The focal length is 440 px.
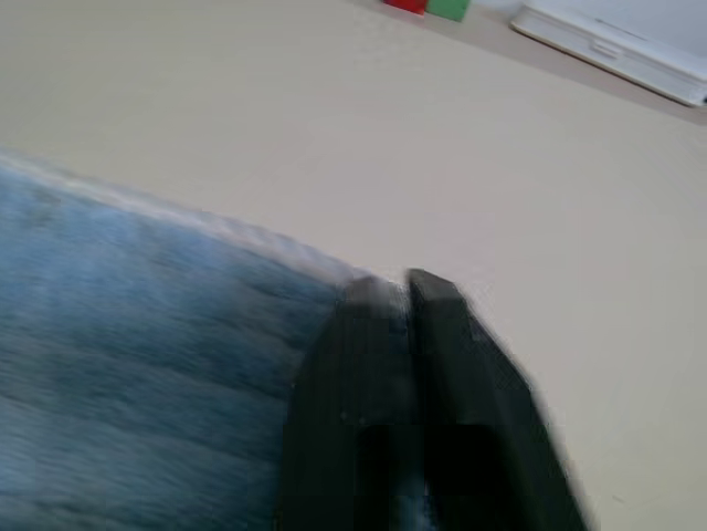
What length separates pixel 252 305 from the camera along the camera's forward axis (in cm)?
9.3

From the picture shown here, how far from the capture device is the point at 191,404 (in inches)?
2.95

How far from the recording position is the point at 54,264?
0.088 meters

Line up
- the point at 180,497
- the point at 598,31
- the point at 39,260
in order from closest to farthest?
the point at 180,497, the point at 39,260, the point at 598,31

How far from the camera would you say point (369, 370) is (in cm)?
6.4

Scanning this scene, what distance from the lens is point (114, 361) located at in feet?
0.252

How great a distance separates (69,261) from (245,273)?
36 mm

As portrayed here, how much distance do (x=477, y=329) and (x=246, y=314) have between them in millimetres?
46

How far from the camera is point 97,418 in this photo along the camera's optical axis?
69mm

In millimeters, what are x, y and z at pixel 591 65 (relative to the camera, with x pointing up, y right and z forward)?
(200, 245, 433)

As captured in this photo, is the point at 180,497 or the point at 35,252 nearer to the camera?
the point at 180,497

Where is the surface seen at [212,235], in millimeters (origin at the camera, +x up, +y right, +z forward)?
(7, -32, 104)

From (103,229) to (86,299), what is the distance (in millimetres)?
18

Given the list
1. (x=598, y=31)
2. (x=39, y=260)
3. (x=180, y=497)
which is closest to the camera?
(x=180, y=497)

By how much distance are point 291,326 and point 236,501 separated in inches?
1.40

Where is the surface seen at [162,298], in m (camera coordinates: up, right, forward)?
(-0.007, -0.037, 0.089)

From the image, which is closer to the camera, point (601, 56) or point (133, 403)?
point (133, 403)

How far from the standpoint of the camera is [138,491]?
64 mm

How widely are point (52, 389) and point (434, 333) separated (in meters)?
0.063

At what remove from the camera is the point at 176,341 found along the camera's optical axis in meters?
0.083

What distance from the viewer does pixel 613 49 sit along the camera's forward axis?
412mm

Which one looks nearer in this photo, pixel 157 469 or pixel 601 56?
pixel 157 469
